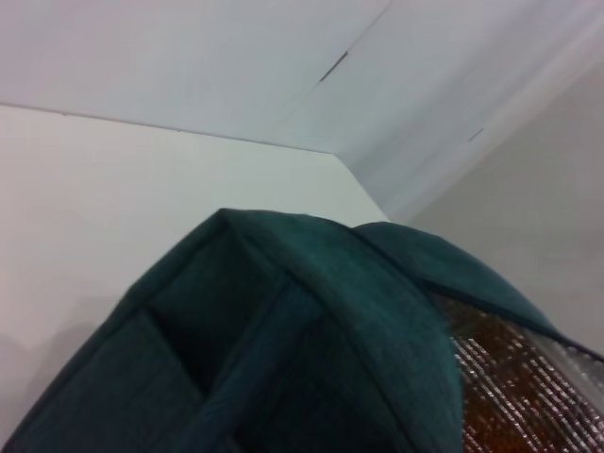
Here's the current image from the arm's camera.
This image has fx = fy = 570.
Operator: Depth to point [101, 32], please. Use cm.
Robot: 40.0
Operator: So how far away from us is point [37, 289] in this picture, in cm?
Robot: 32.4
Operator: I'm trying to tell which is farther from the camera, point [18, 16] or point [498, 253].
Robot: point [498, 253]
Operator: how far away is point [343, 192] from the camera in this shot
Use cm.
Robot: 80.3
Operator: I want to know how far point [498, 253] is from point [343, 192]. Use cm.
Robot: 115.0
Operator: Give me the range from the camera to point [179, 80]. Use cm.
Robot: 49.7
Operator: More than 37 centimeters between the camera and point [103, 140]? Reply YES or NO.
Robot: YES
